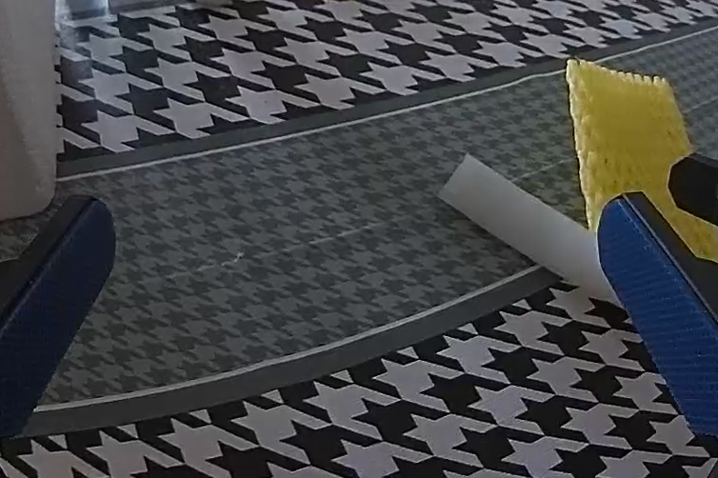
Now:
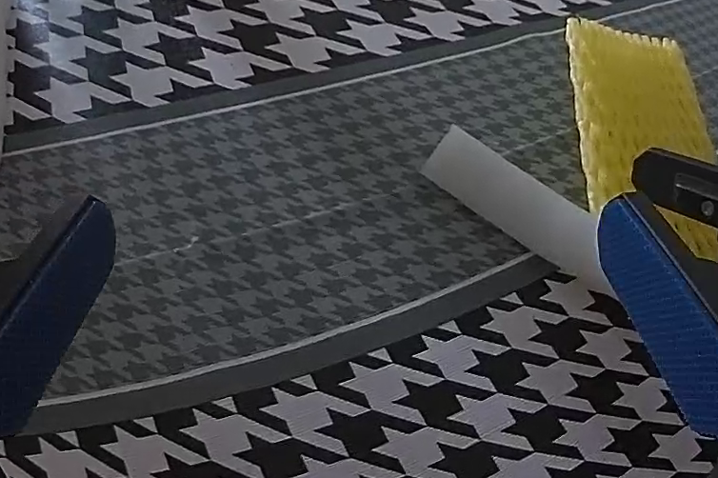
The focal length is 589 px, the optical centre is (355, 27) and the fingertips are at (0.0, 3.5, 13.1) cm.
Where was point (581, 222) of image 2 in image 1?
[582, 238]
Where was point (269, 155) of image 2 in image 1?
[303, 182]
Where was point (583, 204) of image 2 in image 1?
[584, 223]
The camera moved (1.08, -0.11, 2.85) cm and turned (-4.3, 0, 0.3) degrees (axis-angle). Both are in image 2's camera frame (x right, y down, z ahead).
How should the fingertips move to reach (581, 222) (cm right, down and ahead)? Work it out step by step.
Match in image 1: (582, 238)
Lens distortion: too large to triangulate
Estimated depth ≈ 17.9 cm
Right of the camera ≈ 7.6 cm
Down from the camera ≈ 6.5 cm
Offset = (right, down, depth) − fingertips = (7.6, 6.5, 17.9) − (0.0, 3.5, 13.1) = (7.6, 3.0, 4.8) cm
Would closing now pinch that exact spot? no
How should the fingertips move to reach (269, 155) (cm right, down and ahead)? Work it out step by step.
Match in image 1: (303, 182)
Lens distortion: small
Corrected for the turn = (303, 182) rotated by (4.3, 0, -0.3) degrees = (305, 136)
Disparity in x = 305 − 269 = 36 px
Pixels from centre = 305 − 355 = -50 px
Depth = (focal length × move right − pixels from centre × move ahead) ÷ disparity = (589 × 1.08 − (-50) × 2.85) ÷ 36 = (636.12 − (-142.5)) ÷ 36 = 778.62 ÷ 36 = 21.6 cm
Right of the camera = (x − centre x) × depth ÷ focal length = (269 − 355) × 21.6 ÷ 589 = -3.2 cm
Down from the camera = (y − centre y) × depth ÷ focal length = (155 − 27) × 21.6 ÷ 589 = 4.7 cm
Offset = (right, down, depth) − fingertips = (-3.2, 4.7, 21.6) − (0.0, 3.5, 13.1) = (-3.2, 1.2, 8.5) cm
Would closing now pinch that exact spot? no
